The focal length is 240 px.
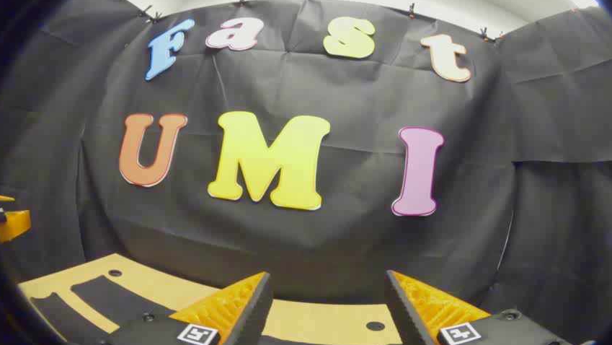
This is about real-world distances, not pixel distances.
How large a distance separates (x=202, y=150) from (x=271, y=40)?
514 millimetres

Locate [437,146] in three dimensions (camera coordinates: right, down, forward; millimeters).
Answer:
(422, -101, 657)

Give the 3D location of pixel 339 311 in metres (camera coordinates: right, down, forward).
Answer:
(0.089, 0.470, 0.574)

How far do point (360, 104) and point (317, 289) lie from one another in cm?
68.3

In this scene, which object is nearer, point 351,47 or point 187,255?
point 187,255

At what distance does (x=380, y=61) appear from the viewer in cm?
72.8

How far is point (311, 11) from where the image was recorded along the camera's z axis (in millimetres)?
753

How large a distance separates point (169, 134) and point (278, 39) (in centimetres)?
54.2

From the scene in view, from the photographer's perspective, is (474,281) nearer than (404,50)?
Yes

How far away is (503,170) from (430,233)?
409 millimetres

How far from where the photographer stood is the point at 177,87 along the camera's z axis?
69.1 cm

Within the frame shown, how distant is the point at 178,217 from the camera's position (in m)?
0.65

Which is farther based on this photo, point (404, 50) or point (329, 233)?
point (404, 50)

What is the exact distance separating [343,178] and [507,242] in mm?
706

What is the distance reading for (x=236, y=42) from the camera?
72.4 centimetres

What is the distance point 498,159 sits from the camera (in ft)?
2.11

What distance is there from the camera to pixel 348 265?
0.65 m

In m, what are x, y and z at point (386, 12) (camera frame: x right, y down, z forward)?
(0.331, -0.824, 0.760)

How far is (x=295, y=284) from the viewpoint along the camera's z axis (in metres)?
0.65

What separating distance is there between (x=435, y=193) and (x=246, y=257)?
633mm

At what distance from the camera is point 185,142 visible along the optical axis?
0.68 meters
